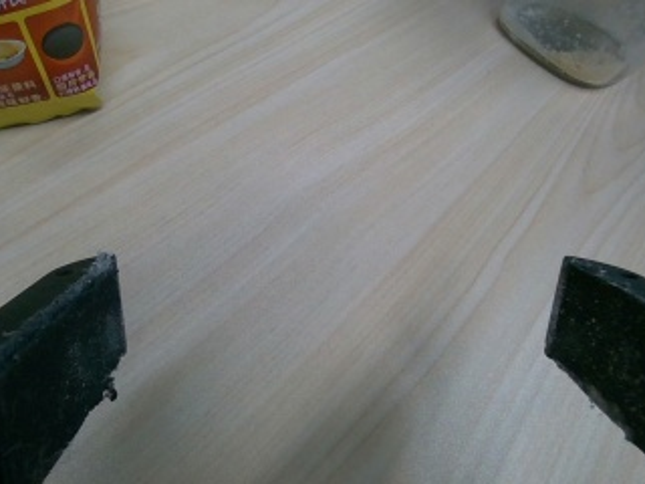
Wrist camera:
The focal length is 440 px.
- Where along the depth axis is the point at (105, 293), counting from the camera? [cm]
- 7.7 centimetres.
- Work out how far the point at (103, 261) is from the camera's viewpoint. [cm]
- 7.8 centimetres.
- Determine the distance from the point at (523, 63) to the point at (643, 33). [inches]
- 2.1 inches.
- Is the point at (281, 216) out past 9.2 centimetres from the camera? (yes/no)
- Yes.
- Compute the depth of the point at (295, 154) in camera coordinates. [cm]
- 16.4 centimetres.
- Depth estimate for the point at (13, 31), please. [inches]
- 4.4 inches.
